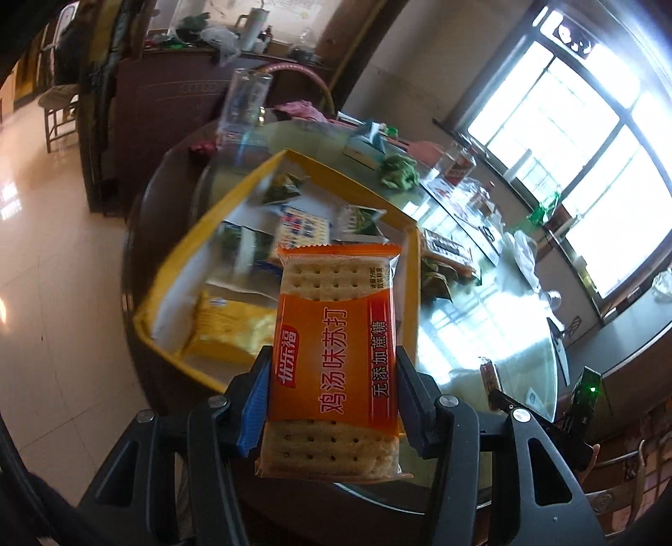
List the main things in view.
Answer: Gripper, cracker pack, yellow-edged box, snack packets, glass-topped table, window, chairs
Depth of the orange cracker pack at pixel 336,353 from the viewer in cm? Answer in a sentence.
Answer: The camera depth at the orange cracker pack at pixel 336,353 is 10.3 centimetres.
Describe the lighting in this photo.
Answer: Bright daylight comes through the window on the right and reflects off the glass tabletop, while other areas are dimmer.
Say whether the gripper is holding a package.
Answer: Yes, the gripper is holding a package of crackers.
